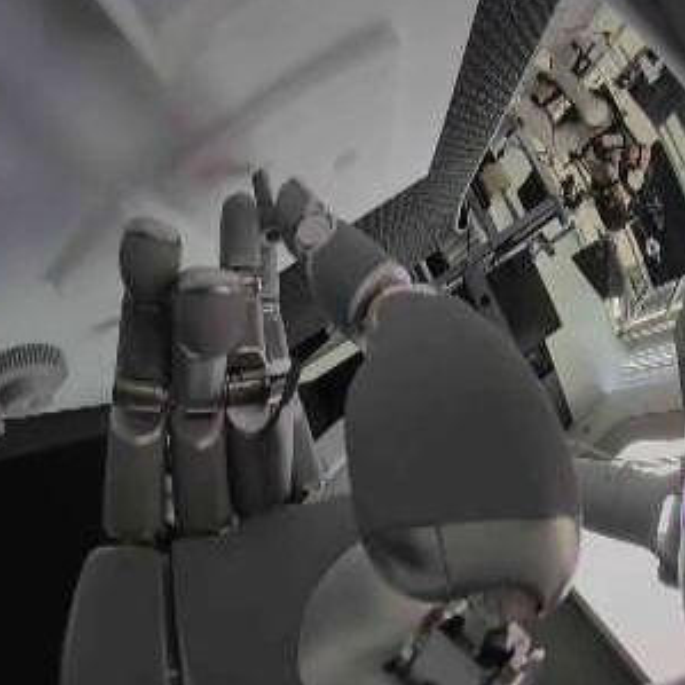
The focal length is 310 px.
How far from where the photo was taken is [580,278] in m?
2.93

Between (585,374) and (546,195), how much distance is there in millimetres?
2878

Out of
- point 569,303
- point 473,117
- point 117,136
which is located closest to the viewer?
point 117,136

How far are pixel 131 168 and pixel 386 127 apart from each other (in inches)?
5.34

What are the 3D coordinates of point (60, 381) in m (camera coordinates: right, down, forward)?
(-0.183, 0.024, 0.148)

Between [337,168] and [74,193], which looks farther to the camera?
[337,168]

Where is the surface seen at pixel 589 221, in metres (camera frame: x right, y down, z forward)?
(2.344, -0.871, 2.265)

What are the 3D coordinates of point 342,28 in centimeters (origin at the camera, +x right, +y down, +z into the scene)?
(0.1, -9.2, 8.9)

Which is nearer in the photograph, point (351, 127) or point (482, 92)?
point (351, 127)

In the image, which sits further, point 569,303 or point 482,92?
point 569,303

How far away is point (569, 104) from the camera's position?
5.781 feet

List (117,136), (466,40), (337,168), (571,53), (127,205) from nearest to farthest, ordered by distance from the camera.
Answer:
(117,136) → (127,205) → (466,40) → (337,168) → (571,53)

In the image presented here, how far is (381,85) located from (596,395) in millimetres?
4239

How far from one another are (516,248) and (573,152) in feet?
5.77

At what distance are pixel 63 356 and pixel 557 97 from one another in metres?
2.94

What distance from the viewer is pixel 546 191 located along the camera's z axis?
104.8 cm

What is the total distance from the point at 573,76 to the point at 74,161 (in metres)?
2.78

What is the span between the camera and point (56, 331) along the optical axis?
129mm

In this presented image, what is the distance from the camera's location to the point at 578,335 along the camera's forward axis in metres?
3.04

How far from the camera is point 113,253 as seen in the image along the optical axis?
119mm

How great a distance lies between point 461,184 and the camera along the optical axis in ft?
1.14

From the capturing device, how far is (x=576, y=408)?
313.6cm

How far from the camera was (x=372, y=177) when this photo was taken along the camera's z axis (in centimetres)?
20.7
